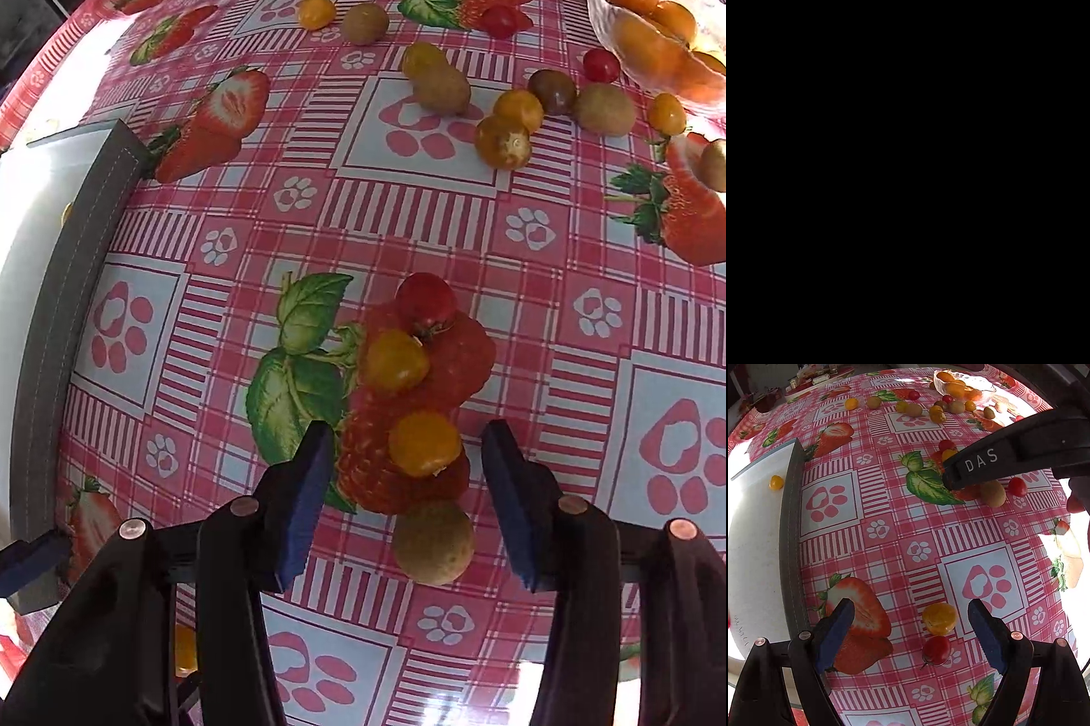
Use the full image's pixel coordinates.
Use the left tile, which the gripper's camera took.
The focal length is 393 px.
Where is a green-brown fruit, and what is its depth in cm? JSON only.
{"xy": [433, 541], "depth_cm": 10.1}
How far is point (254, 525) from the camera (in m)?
0.070
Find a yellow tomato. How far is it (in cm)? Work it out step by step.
Position in the image: (424, 444)
Opposite edges: (403, 417), (443, 469)
Size in the image = sqrt((443 - 403)**2 + (469 - 417)**2) = 66 px
Physical size ~ 2.0 cm
Distance = focal length * physical size / size in the image = 393 * 2.0 / 66 = 11.9 cm
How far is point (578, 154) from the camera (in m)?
0.145
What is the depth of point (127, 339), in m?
0.149
